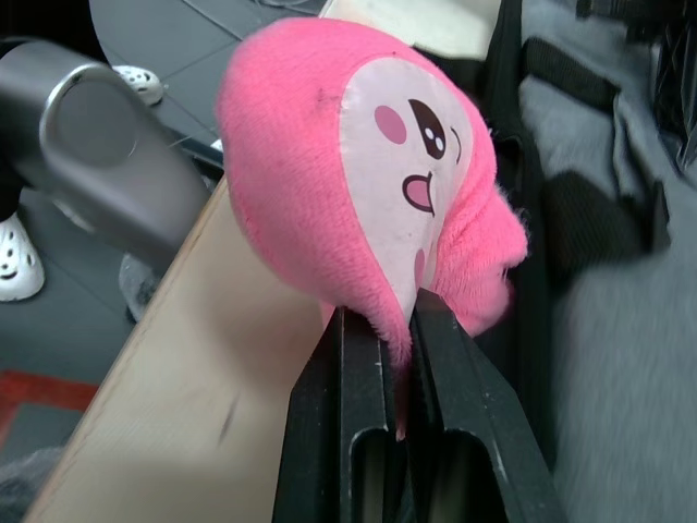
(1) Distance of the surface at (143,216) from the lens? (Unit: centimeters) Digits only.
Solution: 35.1
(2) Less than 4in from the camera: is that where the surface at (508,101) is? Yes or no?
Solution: No.
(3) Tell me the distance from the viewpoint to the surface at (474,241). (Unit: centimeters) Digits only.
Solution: 11.3
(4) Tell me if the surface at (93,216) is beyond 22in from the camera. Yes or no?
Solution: No.
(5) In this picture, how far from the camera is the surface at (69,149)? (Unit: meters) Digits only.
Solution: 0.288
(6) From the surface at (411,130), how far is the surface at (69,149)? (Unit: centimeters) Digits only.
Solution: 28.8
